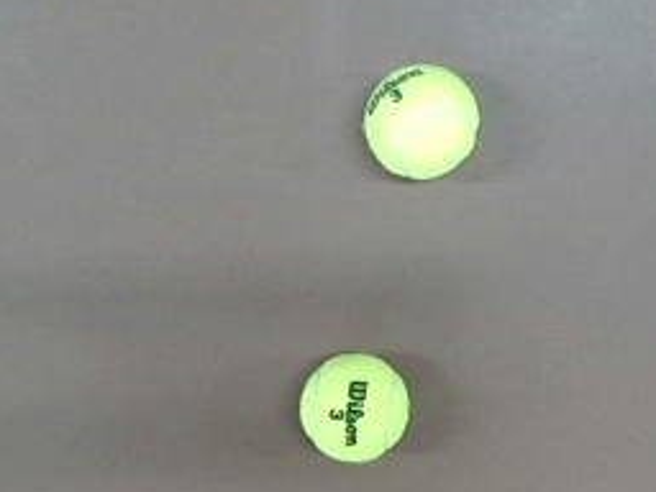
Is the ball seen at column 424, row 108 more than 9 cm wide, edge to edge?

No

